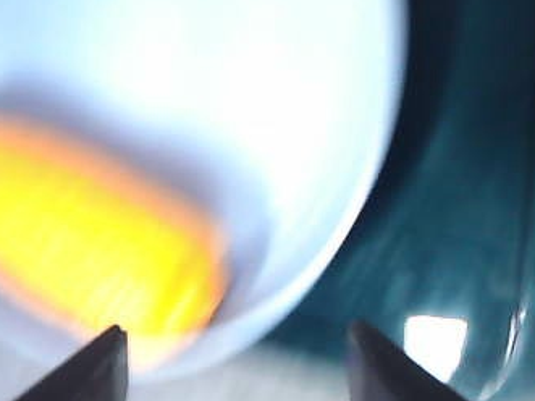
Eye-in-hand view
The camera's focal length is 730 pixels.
Operator: How far back from the lens is the corn? Report lengths in inches.
Robot: 8.7 in
Operator: how far sideways is the corn from the tool tip
Report lengths in inches.
Robot: 2.1 in left
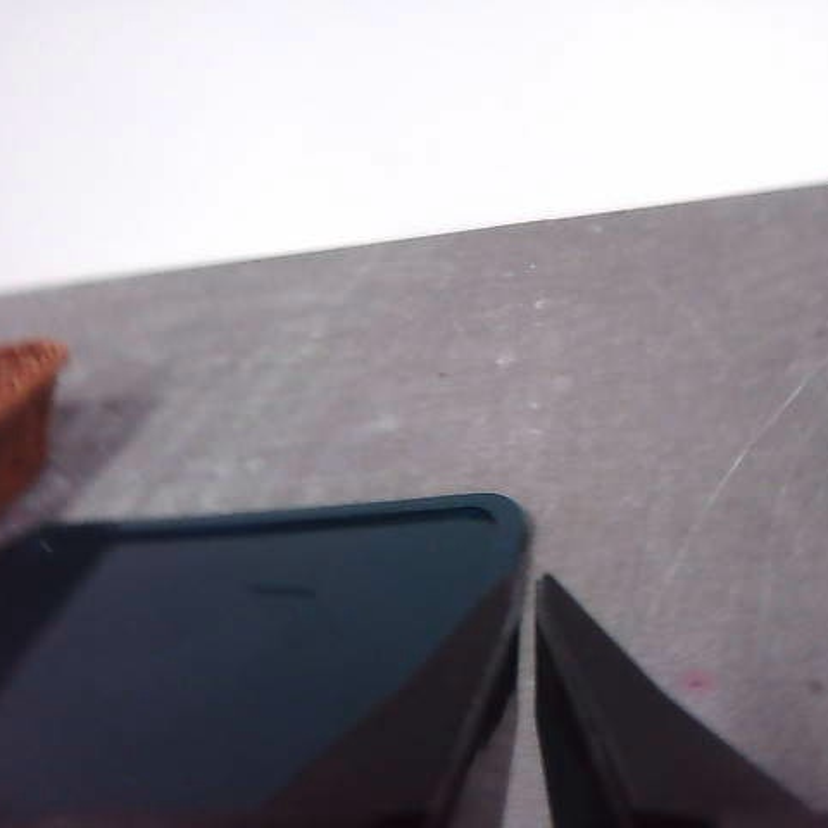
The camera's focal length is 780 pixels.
Operator: How far back from the lens is the basket at (x=0, y=432)? Report lengths in inches.
Robot: 15.7 in
Operator: how far sideways is the basket at (x=0, y=432) from the tool tip
Report lengths in inches.
Robot: 10.5 in left
